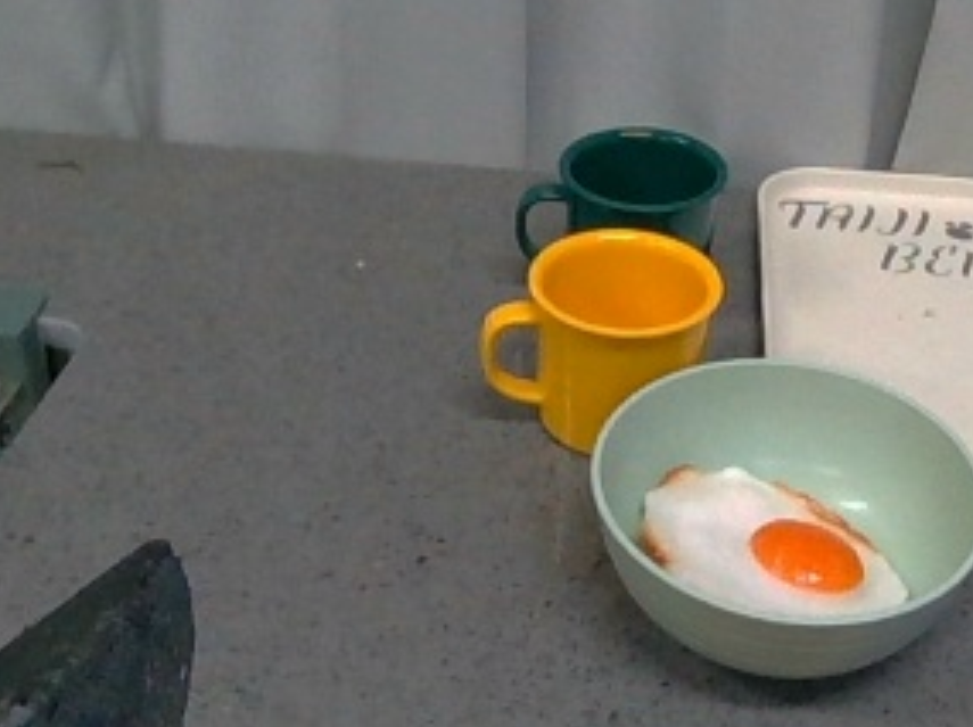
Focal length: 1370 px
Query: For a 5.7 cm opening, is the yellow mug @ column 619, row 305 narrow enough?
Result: no
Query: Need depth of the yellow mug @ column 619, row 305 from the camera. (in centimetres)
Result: approximately 57.5 cm
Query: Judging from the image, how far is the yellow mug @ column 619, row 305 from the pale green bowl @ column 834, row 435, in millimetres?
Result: approximately 113 mm
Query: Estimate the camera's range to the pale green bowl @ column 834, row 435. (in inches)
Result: approximately 20.3 in
